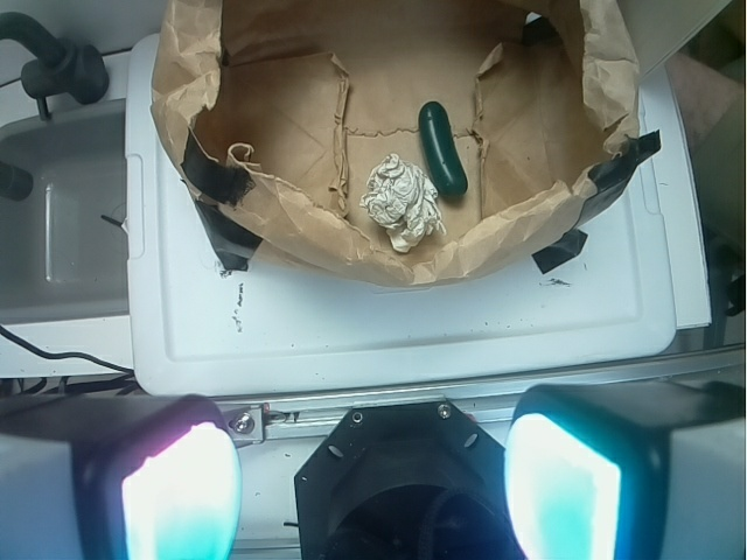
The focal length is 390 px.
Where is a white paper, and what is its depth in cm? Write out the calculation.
Location: (403, 201)
Edge pixels: (376, 167), (427, 235)
Apparent size = sqrt((427 - 376)^2 + (235 - 167)^2) = 85 px
Actual size ≈ 5.6 cm
Distance from the camera = focal length * actual size / apparent size = 390 * 5.6 / 85 = 25.7 cm
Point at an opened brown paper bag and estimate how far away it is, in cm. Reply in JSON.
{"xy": [292, 240], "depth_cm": 16.9}
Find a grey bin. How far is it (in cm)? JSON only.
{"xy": [58, 223], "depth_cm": 35.8}
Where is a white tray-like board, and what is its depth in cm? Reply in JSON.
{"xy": [385, 331], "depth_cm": 27.9}
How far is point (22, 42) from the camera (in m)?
0.244
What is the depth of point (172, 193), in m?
0.292
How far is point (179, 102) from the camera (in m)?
0.173
